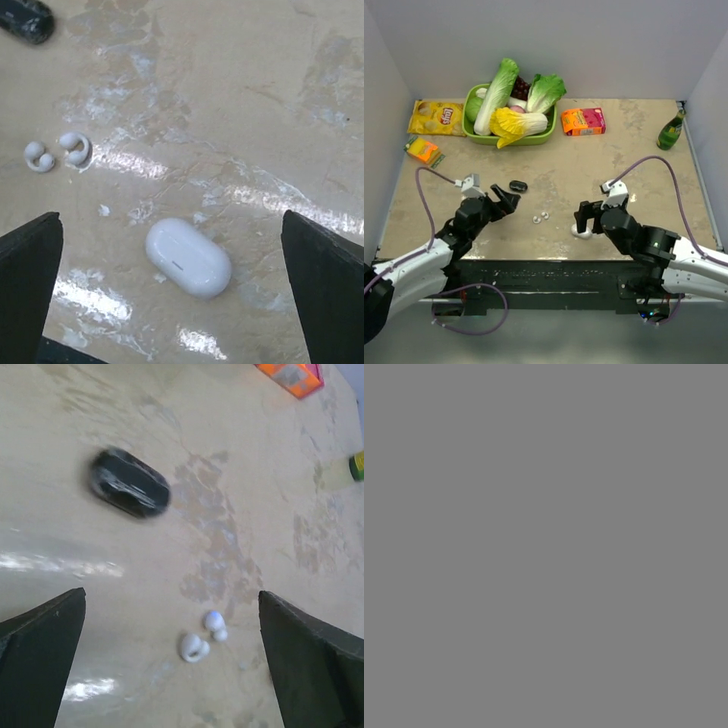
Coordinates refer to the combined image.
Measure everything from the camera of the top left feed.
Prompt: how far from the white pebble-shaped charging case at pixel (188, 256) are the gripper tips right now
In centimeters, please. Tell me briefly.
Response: Around 12.0 cm, I'd say.

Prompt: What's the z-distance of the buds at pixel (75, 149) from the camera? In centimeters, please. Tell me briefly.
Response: 32.4 cm or so.

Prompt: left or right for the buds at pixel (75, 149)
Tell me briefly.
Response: left

